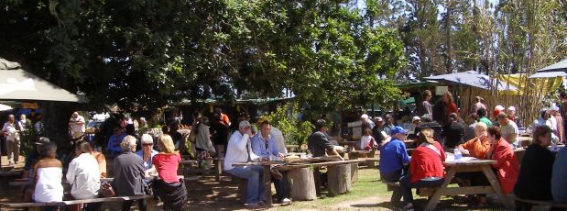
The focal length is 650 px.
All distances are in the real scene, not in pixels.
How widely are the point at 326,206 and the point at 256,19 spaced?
10.3 feet

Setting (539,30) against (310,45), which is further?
(539,30)

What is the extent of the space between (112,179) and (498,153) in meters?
5.24

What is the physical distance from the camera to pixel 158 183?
874cm

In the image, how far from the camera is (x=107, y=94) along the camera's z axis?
11877 millimetres

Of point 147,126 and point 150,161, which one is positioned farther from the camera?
point 147,126

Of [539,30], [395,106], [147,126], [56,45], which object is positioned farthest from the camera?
[395,106]

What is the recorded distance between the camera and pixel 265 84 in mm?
12188

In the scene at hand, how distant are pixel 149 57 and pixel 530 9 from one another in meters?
11.1

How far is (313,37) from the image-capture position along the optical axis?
432 inches

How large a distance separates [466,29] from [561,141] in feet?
29.9

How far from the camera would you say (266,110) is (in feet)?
111

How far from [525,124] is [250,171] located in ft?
30.6

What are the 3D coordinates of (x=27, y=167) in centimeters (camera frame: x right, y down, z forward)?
(-388, 94, 988)

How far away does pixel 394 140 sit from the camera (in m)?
9.55

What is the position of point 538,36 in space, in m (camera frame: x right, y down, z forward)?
(6.59, -1.79, 16.70)

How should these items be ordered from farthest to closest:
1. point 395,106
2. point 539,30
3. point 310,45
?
point 395,106 > point 539,30 > point 310,45

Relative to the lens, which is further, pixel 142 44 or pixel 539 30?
pixel 539 30

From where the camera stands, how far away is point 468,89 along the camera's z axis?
59.5 ft

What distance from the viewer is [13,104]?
26511mm

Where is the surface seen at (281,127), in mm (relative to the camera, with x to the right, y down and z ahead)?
(-52, 638, 18419)

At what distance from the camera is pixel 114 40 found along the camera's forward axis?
34.9 ft

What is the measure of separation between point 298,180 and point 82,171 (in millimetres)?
3399
